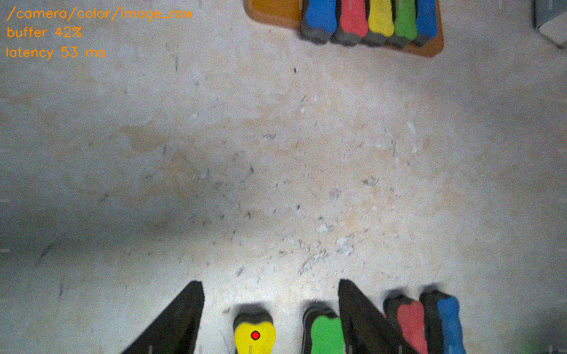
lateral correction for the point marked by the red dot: left
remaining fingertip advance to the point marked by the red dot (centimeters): 3.5
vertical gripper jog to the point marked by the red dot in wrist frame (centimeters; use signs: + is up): -10.7
